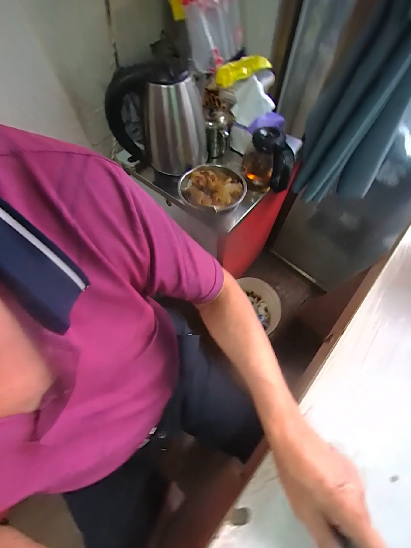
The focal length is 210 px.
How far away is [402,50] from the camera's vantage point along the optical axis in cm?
33.5

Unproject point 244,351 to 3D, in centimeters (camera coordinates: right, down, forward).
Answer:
(5.8, 11.3, 31.2)

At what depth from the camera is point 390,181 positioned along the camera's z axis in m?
0.923

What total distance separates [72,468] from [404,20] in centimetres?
75.6

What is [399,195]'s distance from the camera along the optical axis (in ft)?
2.745

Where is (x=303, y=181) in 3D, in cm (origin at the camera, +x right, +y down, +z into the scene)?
(28.1, -26.5, 60.7)

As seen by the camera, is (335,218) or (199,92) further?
(335,218)

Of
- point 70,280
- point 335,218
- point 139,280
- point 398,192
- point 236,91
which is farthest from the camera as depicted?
point 335,218

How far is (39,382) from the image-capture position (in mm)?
172

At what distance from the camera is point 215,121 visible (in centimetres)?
60.0

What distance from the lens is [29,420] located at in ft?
0.588

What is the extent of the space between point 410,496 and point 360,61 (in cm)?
68.6

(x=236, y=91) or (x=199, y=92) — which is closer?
(x=199, y=92)

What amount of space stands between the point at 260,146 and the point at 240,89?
181mm

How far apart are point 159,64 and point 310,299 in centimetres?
113.5

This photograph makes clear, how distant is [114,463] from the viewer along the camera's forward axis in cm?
31.1

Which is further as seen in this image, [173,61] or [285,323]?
[285,323]

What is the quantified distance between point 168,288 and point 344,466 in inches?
11.41

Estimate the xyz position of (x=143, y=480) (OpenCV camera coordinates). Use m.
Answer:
(-0.228, 0.750, 0.774)

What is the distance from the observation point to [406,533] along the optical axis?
263 millimetres

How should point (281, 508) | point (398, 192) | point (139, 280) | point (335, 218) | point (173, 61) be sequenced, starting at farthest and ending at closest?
point (335, 218)
point (398, 192)
point (173, 61)
point (281, 508)
point (139, 280)

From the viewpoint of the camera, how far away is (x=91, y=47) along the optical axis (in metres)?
0.368

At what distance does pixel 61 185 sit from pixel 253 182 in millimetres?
511
